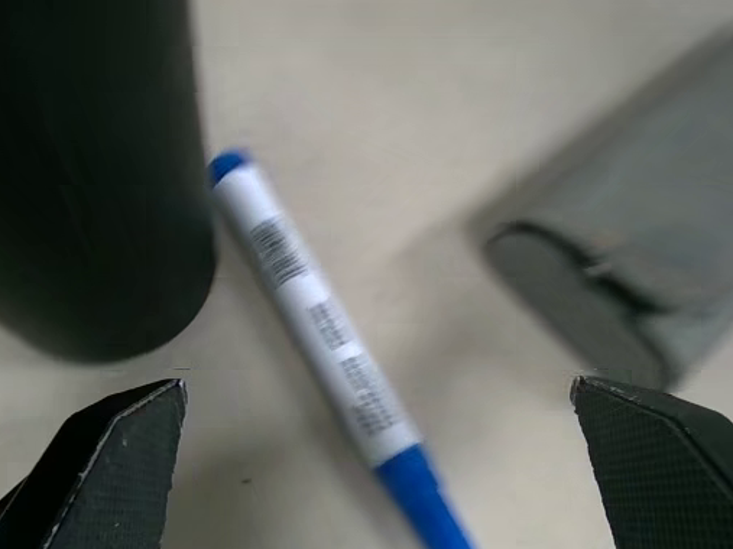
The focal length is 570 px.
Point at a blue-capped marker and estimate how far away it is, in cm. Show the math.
Position in the image: (334, 367)
Edge pixels: (317, 382), (368, 351)
Size in pixels = √((368 - 317)² + (382 - 351)²) = 60 px
Physical size ≈ 1.5 cm
Depth = focal length · physical size / size in pixels = 570 · 1.5 / 60 = 14.2 cm
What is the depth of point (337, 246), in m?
0.166
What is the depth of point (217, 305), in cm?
15.8
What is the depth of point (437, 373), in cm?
15.4
